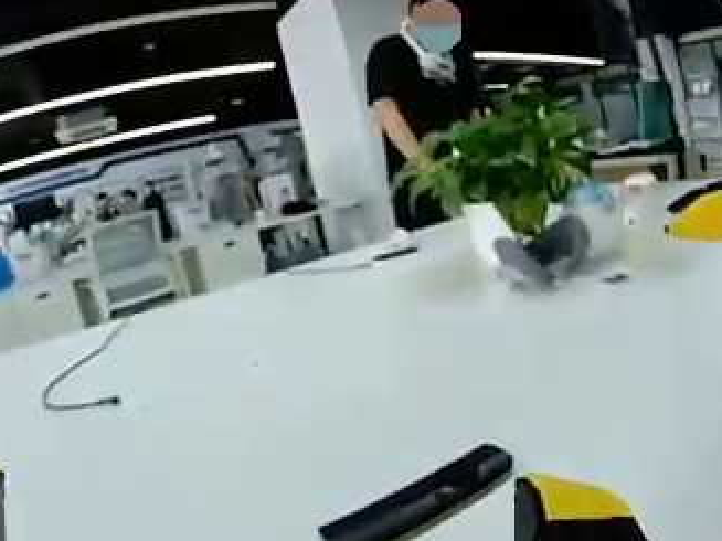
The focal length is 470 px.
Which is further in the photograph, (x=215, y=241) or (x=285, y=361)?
(x=215, y=241)

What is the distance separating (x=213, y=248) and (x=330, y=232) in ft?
3.040

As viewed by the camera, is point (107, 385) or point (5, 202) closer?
point (107, 385)

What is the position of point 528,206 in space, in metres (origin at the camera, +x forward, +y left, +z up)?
(0.770, -0.294, 0.106)

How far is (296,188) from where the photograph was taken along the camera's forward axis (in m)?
3.616

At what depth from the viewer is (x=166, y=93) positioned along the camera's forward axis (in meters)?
4.568

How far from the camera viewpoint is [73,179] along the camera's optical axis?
4.583 metres

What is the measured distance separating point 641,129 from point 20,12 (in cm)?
345.1

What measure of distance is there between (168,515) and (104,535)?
0.194ft

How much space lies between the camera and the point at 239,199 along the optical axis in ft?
11.061

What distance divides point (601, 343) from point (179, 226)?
3.173m

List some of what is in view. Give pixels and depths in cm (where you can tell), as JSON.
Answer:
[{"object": "black remote control", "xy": [416, 502], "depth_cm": 30.1}, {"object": "potted green plant", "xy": [506, 175], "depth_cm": 75.6}, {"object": "black cable", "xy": [100, 402]}, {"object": "white table", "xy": [241, 405], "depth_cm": 52.1}]

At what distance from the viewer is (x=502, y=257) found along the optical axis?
741mm

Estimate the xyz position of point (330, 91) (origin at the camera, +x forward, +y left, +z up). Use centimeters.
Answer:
(331.3, 19.7, 133.0)

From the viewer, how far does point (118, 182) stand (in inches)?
192.09

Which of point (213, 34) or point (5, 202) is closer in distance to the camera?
point (213, 34)

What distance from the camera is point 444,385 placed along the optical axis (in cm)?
48.9

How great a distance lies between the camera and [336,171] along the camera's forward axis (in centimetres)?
354.7
